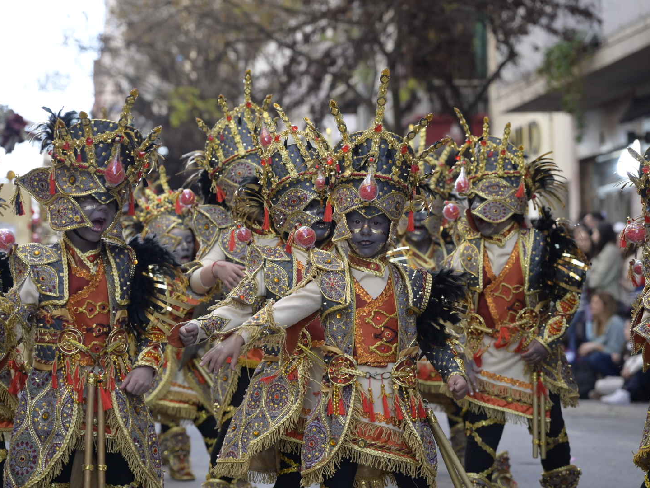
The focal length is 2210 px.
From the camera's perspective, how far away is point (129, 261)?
490 inches

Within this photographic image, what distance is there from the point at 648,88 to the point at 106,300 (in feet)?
87.9

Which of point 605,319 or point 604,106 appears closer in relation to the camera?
point 605,319

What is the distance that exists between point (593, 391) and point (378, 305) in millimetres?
16637

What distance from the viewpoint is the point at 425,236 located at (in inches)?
765

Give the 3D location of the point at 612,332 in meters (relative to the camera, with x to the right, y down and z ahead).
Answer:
(3.60, 1.11, 27.63)

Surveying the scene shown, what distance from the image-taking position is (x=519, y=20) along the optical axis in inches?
1453

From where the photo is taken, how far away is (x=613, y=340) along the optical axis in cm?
2758

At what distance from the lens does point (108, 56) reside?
5733cm

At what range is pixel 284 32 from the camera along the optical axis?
3713 cm

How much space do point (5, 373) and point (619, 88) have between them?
2773 cm

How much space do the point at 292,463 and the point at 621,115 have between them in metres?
28.9

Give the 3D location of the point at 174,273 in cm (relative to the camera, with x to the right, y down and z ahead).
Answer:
(-88, 17, 1296)

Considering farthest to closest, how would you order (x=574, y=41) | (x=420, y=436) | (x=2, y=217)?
(x=574, y=41)
(x=2, y=217)
(x=420, y=436)

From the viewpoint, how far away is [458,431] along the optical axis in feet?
58.2

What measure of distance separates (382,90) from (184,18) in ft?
105

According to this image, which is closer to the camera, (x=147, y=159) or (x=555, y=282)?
(x=147, y=159)

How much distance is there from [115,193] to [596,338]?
54.9 ft

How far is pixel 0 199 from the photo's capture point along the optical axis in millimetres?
14381

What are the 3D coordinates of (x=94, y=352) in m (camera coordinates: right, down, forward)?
(-1.25, 0.58, 11.93)

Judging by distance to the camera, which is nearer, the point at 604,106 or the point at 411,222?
the point at 411,222

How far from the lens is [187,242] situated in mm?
17988

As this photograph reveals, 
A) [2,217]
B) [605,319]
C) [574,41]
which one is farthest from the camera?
[574,41]
